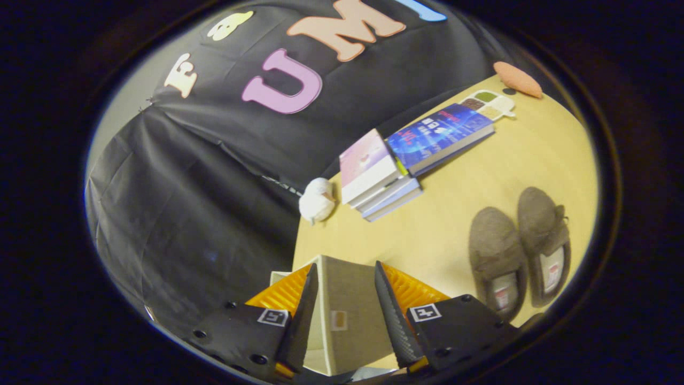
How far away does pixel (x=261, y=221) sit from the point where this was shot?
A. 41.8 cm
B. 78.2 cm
B
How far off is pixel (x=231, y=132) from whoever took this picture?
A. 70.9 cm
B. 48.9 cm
A
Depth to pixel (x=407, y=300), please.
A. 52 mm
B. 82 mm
B
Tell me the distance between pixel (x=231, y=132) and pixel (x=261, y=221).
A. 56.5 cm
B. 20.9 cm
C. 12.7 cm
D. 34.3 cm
A
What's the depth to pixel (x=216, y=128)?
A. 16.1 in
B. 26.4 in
B
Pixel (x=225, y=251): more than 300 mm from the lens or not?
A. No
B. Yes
B
